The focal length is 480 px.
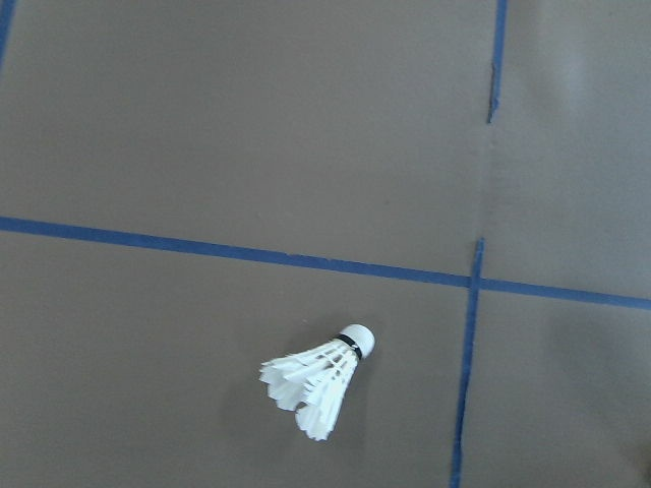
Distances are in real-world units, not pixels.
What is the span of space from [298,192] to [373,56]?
5.37 inches

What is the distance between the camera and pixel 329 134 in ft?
1.299

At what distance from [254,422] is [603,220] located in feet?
1.190

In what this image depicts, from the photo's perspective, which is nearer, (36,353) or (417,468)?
(36,353)

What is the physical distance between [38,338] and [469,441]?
0.346 meters

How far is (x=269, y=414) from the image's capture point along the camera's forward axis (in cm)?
37.0

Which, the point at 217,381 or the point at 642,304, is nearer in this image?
the point at 217,381

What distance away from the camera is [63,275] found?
13.56 inches

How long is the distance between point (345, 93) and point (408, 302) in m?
0.183

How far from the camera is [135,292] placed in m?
0.355

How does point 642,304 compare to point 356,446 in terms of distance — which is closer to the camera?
point 356,446

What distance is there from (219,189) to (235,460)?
20.7cm

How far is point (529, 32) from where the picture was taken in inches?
17.45

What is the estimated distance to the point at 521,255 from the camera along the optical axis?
427 mm

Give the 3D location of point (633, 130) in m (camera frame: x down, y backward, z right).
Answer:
(-0.118, -0.462, 0.297)

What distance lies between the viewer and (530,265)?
1.407 feet

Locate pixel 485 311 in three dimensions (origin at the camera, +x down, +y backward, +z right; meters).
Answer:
(0.051, -0.416, 0.139)

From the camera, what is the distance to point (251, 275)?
374 mm

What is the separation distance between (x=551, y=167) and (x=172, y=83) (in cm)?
33.7

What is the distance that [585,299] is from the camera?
43.9 centimetres

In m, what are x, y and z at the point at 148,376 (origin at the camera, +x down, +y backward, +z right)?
(0.091, -0.352, -0.130)
